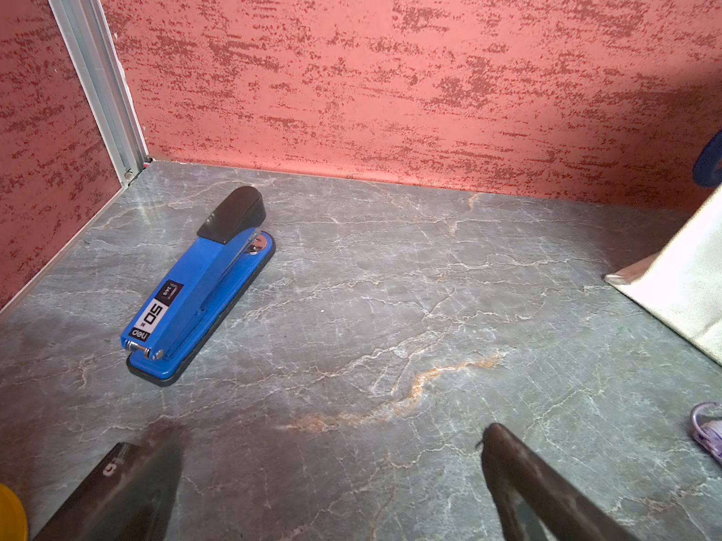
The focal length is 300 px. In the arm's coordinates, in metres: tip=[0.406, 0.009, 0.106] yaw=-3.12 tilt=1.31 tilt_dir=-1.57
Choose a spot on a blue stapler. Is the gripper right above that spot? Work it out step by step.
Blue stapler: pixel (202, 286)
Where the gripper would land: (315, 517)
Offset right in the picture ≈ -0.085 m
Offset up in the picture ≈ 0.112 m
Picture right, in the arm's axes = (cos(yaw), sin(yaw)) = (cos(-3.12), sin(-3.12)) = (-1.000, -0.022)
Picture up, in the arm's axes = (-sin(yaw), cos(yaw)) = (0.022, -1.000)
Move = offset right × picture right + offset up × picture up = -0.085 × (-1.000, -0.022) + 0.112 × (0.022, -1.000) = (0.087, -0.110) m
New position = tip + move = (0.406, 0.009) + (0.087, -0.110) = (0.493, -0.101) m
Distance to move = √(0.087² + (-0.110)²) = 0.140 m
Lined up (within 0.02 m)? 0.140 ≥ 0.02, so no
